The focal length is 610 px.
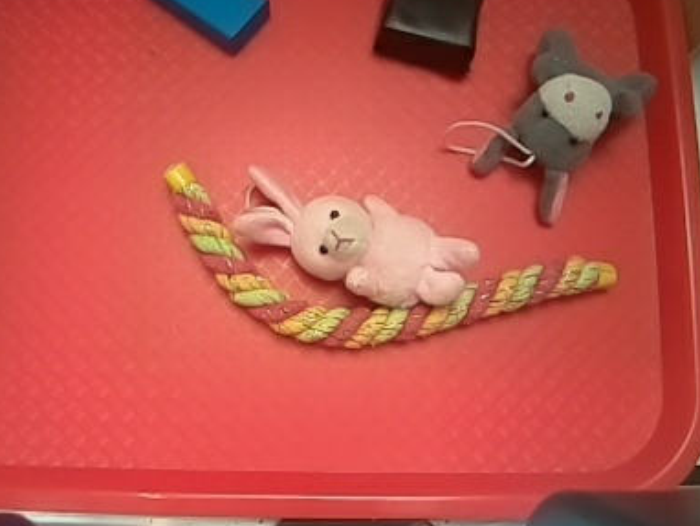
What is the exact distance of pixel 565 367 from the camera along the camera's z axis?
0.29 meters

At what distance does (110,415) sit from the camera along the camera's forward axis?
0.879 feet

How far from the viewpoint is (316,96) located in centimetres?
30.9

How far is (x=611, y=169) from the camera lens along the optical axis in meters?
0.32

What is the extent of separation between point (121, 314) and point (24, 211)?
72 mm

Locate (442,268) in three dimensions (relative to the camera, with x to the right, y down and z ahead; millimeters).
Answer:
(40, 2, 269)

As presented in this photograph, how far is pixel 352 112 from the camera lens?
30.9 centimetres

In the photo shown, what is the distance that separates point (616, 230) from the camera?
312 mm

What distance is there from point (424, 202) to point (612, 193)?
0.311 feet

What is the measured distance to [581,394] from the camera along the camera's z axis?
0.963 ft

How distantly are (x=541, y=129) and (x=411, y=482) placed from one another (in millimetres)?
170

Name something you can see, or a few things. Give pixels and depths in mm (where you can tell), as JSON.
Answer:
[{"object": "pink plush rabbit", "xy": [354, 244], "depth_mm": 262}, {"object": "twisted multicoloured rope", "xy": [372, 316]}]

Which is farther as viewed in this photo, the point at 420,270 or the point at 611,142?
the point at 611,142

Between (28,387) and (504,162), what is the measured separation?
25.2 cm

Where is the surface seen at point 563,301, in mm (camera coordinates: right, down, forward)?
(102, 18, 301)

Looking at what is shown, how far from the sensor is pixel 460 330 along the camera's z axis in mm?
293
